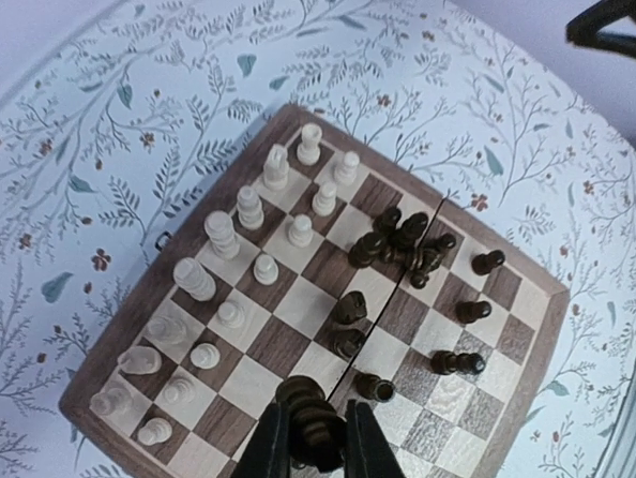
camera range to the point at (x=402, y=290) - 9.4 in
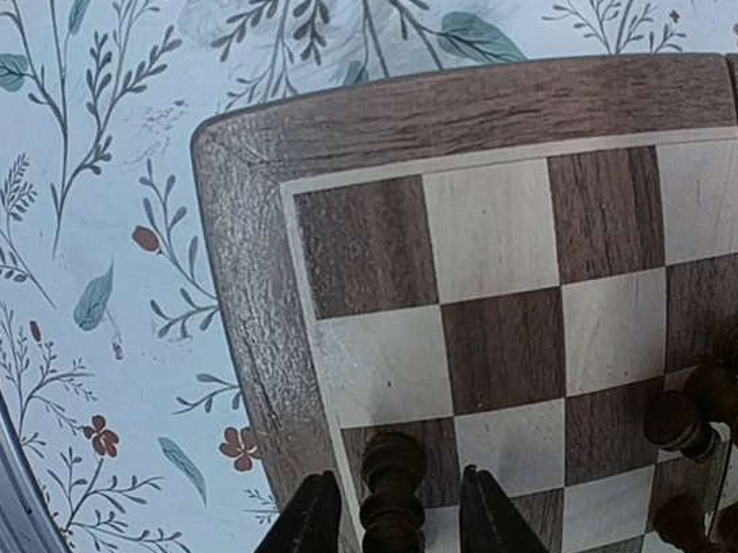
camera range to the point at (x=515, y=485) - 4.6 in
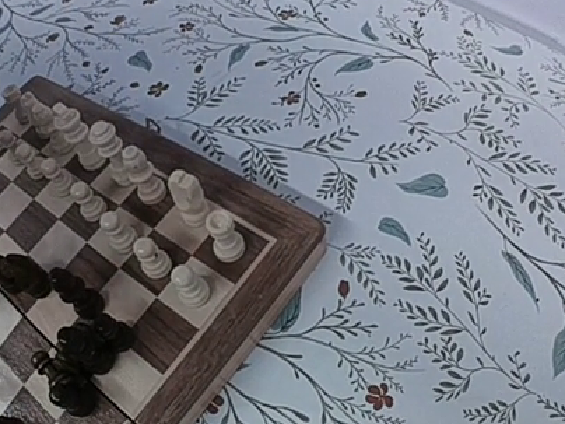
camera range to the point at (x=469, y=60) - 13.7 in
